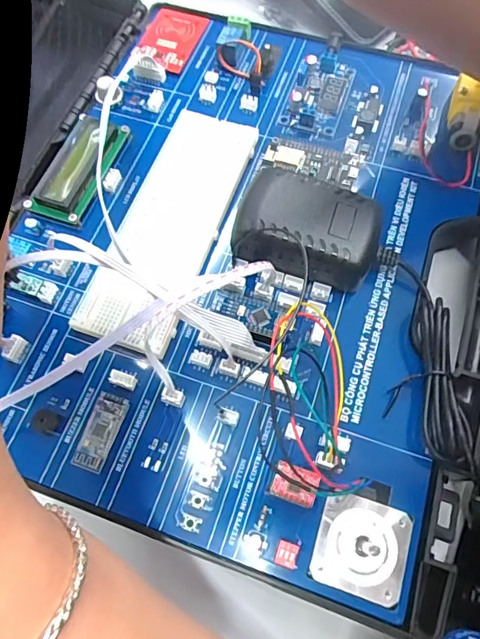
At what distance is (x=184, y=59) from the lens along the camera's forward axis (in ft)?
1.088

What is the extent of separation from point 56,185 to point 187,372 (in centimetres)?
14.2

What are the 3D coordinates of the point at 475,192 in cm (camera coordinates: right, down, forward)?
(15.0, -8.1, 29.2)

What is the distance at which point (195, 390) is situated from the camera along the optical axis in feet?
0.808

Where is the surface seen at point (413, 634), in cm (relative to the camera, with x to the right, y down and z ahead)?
(7.6, 13.8, 20.2)

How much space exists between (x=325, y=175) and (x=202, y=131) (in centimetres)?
8.9

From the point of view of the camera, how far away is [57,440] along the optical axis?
0.237 meters

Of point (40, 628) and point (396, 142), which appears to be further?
point (396, 142)

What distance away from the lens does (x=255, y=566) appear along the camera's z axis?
21.3 cm

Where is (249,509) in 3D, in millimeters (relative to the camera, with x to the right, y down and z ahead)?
(5, 93, 224)

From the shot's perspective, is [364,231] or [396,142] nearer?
[364,231]

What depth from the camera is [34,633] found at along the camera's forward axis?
97 millimetres

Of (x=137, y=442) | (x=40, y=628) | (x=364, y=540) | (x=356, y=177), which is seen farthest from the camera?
(x=356, y=177)

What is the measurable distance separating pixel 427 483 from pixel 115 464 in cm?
15.5

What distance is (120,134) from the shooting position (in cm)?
30.4

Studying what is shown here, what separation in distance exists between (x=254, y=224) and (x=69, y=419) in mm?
141

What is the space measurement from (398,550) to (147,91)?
32.5 centimetres

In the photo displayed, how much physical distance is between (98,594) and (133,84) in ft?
1.046

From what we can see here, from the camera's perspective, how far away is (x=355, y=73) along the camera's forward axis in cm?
32.5

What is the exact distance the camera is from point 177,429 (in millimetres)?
239

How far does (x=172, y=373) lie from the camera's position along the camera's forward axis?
9.81 inches

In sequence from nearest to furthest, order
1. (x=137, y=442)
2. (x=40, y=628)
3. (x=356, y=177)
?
(x=40, y=628) → (x=137, y=442) → (x=356, y=177)

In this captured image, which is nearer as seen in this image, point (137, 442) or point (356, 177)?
point (137, 442)
